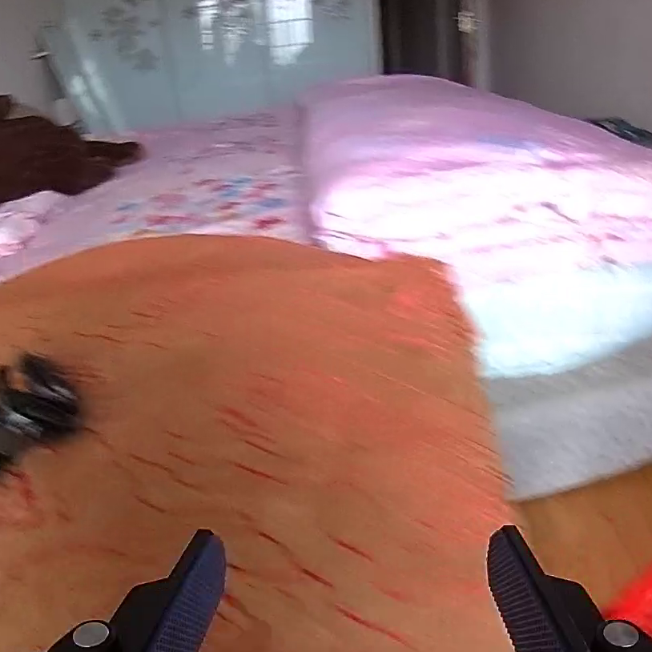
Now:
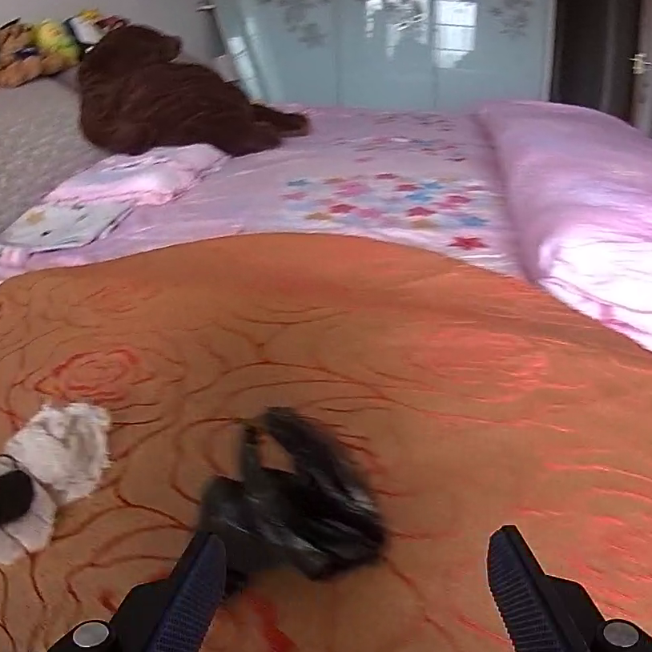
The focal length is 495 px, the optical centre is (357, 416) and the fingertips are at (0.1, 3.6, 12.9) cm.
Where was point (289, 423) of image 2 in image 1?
[30, 361]
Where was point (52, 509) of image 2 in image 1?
out of view
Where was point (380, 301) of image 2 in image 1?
[151, 278]
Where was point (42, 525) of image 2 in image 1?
out of view
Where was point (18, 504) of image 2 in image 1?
out of view
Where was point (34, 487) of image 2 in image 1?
out of view
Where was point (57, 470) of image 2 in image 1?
out of view
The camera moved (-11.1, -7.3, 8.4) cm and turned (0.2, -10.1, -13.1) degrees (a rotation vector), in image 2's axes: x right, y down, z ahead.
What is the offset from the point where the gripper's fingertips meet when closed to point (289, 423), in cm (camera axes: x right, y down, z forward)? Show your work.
In image 1: (30, 361)
Lens distortion: too large to triangulate
Depth ~ 17.9 cm
Right of the camera = (x - centre x) * depth / focal length = (289 - 357) * 17.9 / 495 = -2.5 cm
Down from the camera = (y - centre y) * depth / focal length = (423 - 416) * 17.9 / 495 = 0.3 cm
From the fingertips = (right, down, depth) - fingertips = (-2.5, 0.3, 17.9) - (0.1, 3.6, 12.9) = (-2.6, -3.3, 5.0) cm
Between the fingers? no
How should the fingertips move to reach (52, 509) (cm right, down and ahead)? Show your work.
In image 1: out of view, so can't triangulate
Depth ~ 17.3 cm
Right of the camera ~ -12.6 cm
Down from the camera ~ 3.8 cm
From the fingertips = (right, down, depth) - fingertips = (-12.6, 3.8, 17.3) - (0.1, 3.6, 12.9) = (-12.7, 0.2, 4.4) cm
Between the fingers? no
